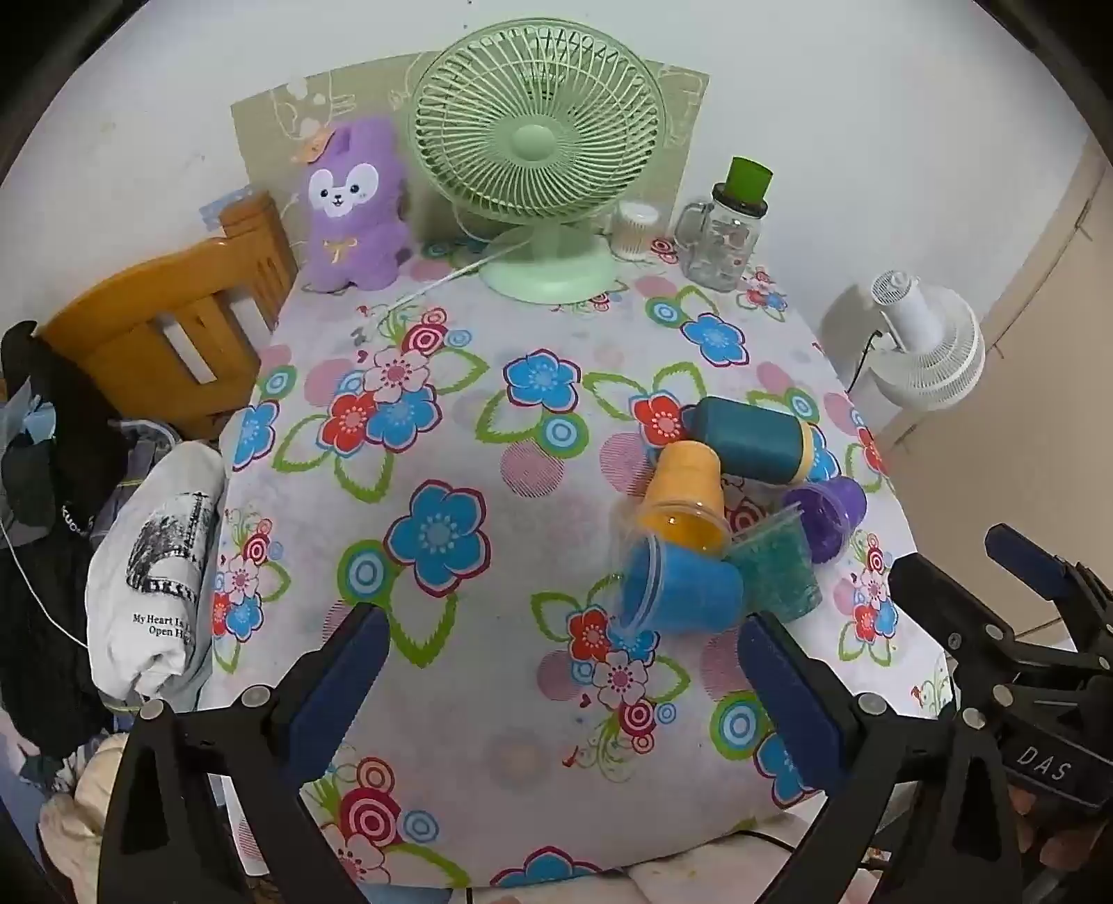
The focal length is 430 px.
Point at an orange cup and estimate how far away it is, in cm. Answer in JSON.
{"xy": [682, 510], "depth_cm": 27.8}
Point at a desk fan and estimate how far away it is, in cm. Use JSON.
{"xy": [535, 120], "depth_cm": 23.6}
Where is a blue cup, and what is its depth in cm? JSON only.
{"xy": [674, 591], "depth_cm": 25.5}
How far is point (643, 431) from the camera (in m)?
0.390
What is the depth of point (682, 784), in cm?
25.2
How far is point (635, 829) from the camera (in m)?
0.233
